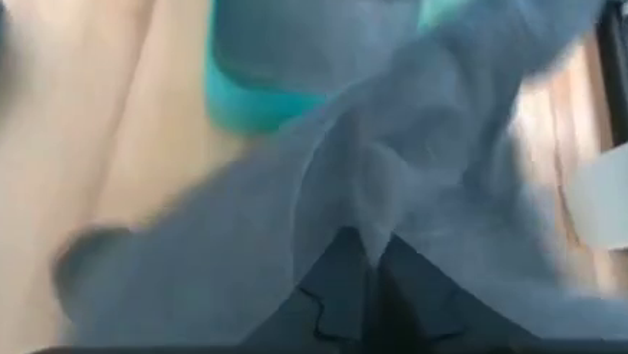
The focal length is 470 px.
The camera sees pixel 3,251 at a depth of 23.3 centimeters.
Straight-line distance, pixel 568,121 to pixel 322,92: 26.2 centimeters.
Seen from the camera, pixel 390,245 lies at a depth of 9.4 centimeters.
Pixel 178,52 sits 29.5 centimeters from the camera.
In this image, the depth of pixel 322,92 is roughly 24.6 centimeters.
The depth at pixel 145,150 is 27.0 centimeters.
By my estimate, pixel 568,121 is 39.5 centimeters from the camera.
